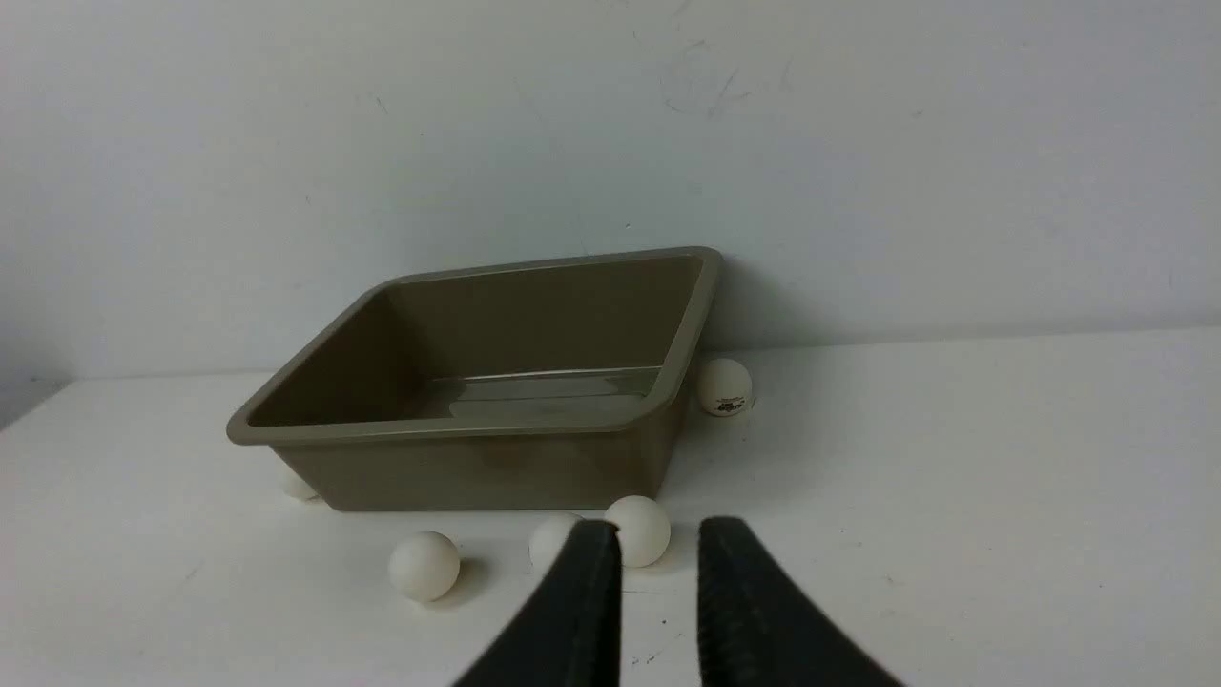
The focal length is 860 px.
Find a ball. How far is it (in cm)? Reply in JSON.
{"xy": [425, 561], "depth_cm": 45.8}
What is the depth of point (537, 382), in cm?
66.6
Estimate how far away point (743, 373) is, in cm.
59.3
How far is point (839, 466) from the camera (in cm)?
52.8
